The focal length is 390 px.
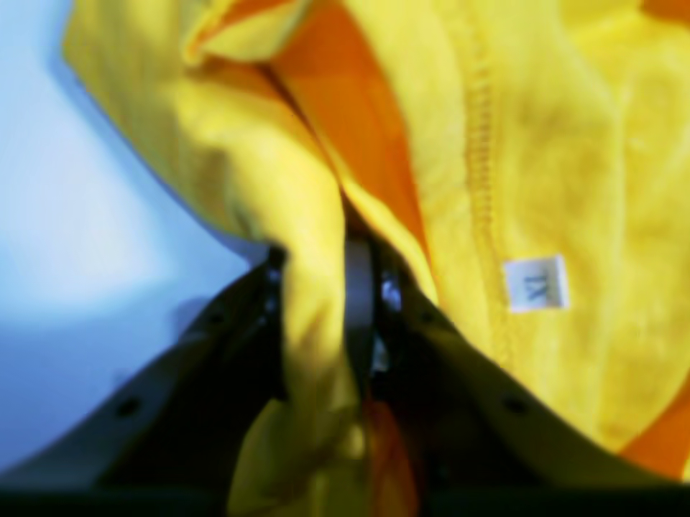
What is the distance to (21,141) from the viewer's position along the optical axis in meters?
0.108

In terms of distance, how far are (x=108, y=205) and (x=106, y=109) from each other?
0.029 m

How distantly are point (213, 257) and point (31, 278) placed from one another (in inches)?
2.13

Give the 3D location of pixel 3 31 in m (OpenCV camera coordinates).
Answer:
(-0.096, -0.064, 0.104)

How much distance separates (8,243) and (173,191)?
5.0 cm

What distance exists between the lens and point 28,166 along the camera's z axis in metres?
0.109

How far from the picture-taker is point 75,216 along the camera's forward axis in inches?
4.46

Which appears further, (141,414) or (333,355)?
(333,355)

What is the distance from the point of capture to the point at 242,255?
12.6 cm

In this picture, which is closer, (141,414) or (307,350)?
(141,414)

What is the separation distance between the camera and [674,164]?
13.6cm

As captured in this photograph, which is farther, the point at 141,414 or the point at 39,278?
the point at 39,278

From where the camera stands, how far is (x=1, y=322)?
11.2 centimetres

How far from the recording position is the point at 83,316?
0.383 ft

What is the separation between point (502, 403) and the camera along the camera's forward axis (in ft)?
0.203

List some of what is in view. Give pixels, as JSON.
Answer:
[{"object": "small white label", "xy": [536, 283]}]

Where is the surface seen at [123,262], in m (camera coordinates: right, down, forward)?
(-0.069, 0.001, 0.118)

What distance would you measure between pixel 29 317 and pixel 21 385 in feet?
0.072
